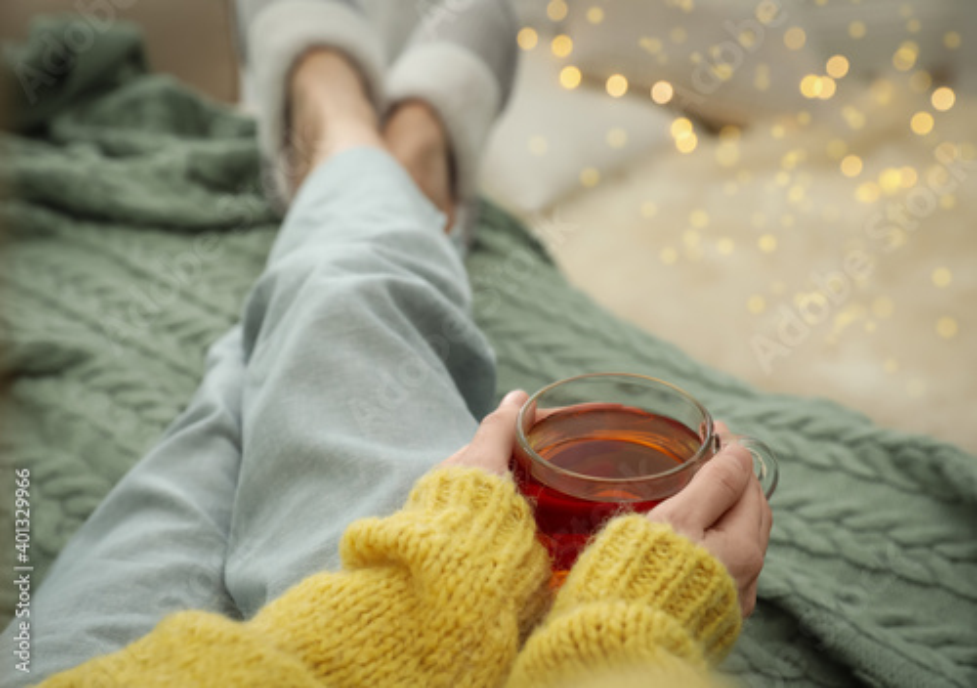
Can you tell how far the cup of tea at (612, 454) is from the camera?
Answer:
About 64.5 cm.
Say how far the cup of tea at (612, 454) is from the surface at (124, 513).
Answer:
Straight line: 30.6 cm.
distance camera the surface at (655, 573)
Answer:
Maybe 58.7 cm.
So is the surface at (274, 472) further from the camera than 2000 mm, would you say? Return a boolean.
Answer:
false
